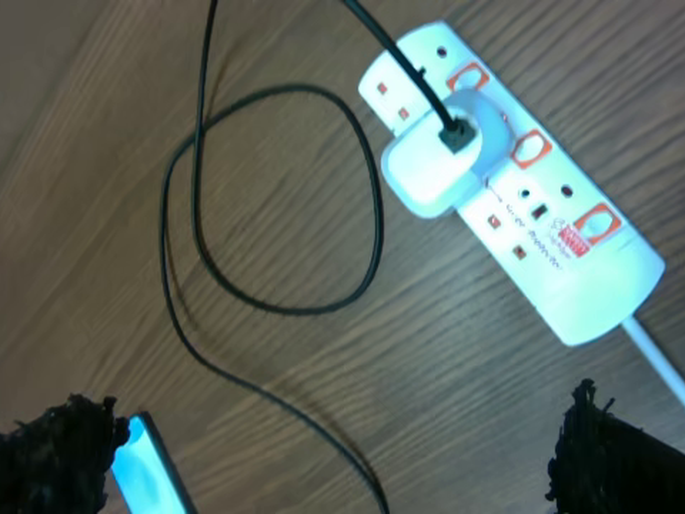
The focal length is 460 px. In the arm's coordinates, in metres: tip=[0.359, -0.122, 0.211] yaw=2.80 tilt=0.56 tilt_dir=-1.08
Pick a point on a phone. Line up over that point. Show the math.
Phone: pixel (149, 480)
Spot straight below the gripper: (486, 289)
Error right in the picture ≈ -0.298 m
Error up in the picture ≈ -0.198 m
Picture right, in the arm's axes = (cos(yaw), sin(yaw)) = (cos(2.80), sin(2.80)) = (-0.942, 0.335)
Picture up, in the arm's axes = (-sin(yaw), cos(yaw)) = (-0.335, -0.942)
Move = error right × picture right + error up × picture up = -0.298 × (-0.942, 0.335) + (-0.198) × (-0.335, -0.942) = (0.347, 0.087) m
Target = tip + move = (0.359, -0.122) + (0.347, 0.087) = (0.706, -0.035) m
Length of the move = √(0.347² + 0.087²) = 0.358 m
Lined up already (within 0.02 m)? 0.358 ≥ 0.02, so no
